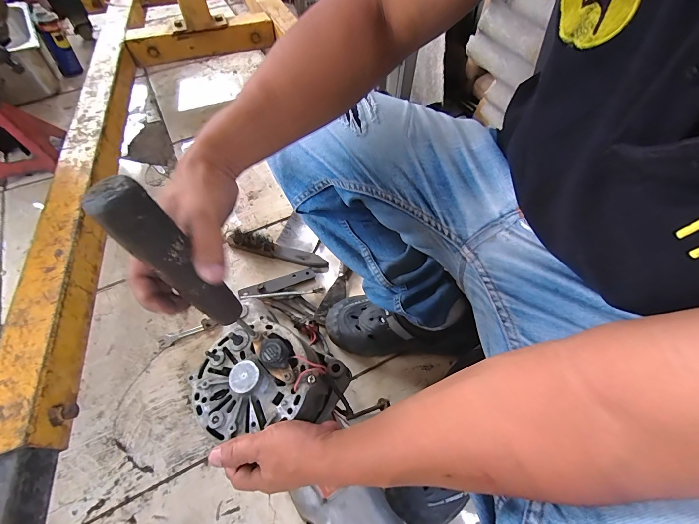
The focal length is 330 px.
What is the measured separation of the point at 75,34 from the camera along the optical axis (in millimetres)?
1176

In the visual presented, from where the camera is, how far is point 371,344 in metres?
0.593

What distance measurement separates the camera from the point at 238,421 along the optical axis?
1.132ft

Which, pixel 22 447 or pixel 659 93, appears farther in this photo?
pixel 22 447

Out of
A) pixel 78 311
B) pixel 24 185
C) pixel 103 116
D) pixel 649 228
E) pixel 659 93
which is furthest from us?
pixel 24 185

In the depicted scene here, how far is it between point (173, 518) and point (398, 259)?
502 millimetres

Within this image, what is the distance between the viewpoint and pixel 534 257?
0.315m

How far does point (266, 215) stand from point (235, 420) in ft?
1.796

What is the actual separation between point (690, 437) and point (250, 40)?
4.119 feet

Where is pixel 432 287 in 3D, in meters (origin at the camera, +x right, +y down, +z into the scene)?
(0.126, 0.039, 0.496)

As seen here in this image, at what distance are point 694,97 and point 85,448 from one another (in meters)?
0.789

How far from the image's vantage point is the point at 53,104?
101.1 centimetres

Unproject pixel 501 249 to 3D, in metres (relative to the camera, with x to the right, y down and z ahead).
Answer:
(0.154, -0.012, 0.331)

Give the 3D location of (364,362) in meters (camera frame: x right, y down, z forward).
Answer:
(0.028, 0.189, 0.614)

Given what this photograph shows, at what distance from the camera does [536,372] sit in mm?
205

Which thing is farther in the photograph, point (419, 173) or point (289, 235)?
point (289, 235)

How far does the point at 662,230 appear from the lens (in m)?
0.182

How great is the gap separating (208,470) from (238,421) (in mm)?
256

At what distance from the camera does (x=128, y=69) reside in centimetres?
88.4

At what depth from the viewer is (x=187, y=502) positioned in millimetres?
491

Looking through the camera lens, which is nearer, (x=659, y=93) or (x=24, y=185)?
(x=659, y=93)

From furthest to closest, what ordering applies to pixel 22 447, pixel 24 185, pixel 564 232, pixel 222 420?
pixel 24 185 → pixel 22 447 → pixel 222 420 → pixel 564 232

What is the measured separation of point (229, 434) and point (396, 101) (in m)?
0.438
